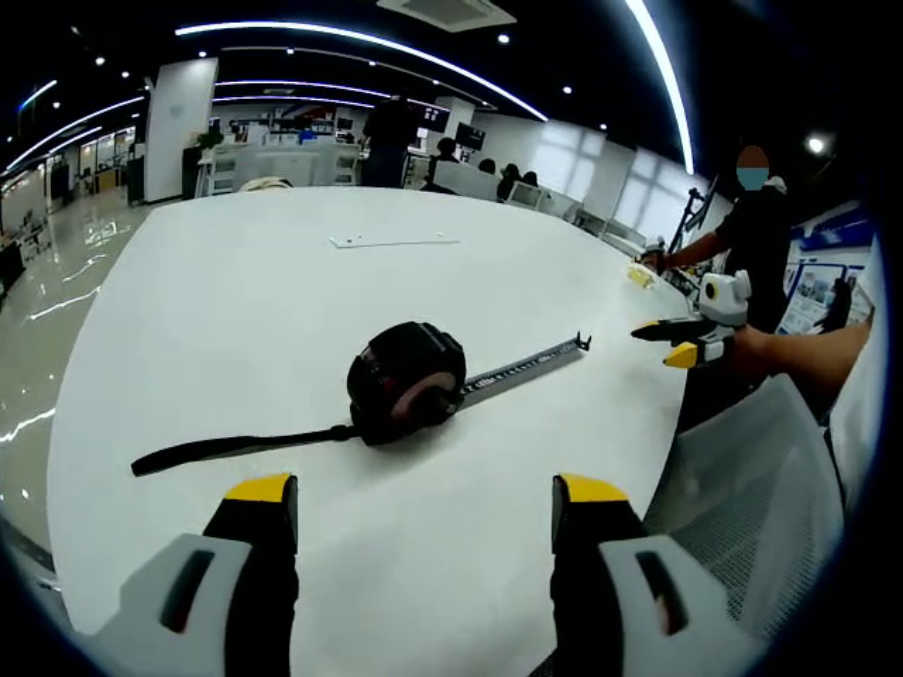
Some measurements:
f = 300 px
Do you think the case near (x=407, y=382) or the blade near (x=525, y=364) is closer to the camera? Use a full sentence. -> Of the two, the case near (x=407, y=382) and the blade near (x=525, y=364), the one nearest the camera is the case.
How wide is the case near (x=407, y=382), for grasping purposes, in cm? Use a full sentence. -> The width of the case near (x=407, y=382) is 8.5 cm.
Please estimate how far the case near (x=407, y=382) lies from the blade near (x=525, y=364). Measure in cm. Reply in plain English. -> Straight-line distance, the case near (x=407, y=382) to the blade near (x=525, y=364): 18.9 cm.
